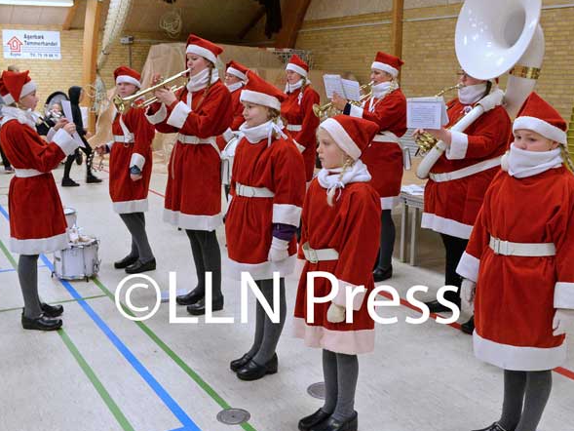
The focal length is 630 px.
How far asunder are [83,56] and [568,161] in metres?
14.3

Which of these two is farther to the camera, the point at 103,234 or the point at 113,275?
the point at 103,234

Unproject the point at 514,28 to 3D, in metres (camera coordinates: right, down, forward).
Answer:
(1.21, -1.00, 3.41)

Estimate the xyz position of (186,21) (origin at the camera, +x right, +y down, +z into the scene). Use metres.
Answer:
(-2.62, -5.04, 16.35)

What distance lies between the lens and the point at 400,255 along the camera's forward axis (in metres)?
5.98

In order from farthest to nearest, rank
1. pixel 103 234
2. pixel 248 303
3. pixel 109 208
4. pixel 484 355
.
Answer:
1. pixel 109 208
2. pixel 103 234
3. pixel 248 303
4. pixel 484 355

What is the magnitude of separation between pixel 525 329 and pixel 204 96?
2500 millimetres

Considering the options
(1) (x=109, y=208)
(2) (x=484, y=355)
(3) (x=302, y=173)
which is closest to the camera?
(2) (x=484, y=355)

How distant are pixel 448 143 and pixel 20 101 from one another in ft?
8.40

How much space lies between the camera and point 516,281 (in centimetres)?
254

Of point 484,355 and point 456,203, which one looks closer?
point 484,355

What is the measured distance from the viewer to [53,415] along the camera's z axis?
308 centimetres

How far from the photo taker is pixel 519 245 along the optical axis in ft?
8.33

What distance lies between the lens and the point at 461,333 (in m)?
4.19

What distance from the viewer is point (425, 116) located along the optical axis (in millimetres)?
3632

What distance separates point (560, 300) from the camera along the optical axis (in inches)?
96.1

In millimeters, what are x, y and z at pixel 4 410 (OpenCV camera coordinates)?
(-1422, 978, 3129)

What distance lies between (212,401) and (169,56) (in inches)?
403

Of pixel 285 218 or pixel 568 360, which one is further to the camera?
pixel 568 360

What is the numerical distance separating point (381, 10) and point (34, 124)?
34.7 feet

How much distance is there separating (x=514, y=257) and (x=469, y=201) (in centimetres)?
153

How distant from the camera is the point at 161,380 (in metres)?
3.45

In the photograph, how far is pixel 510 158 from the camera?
255 cm
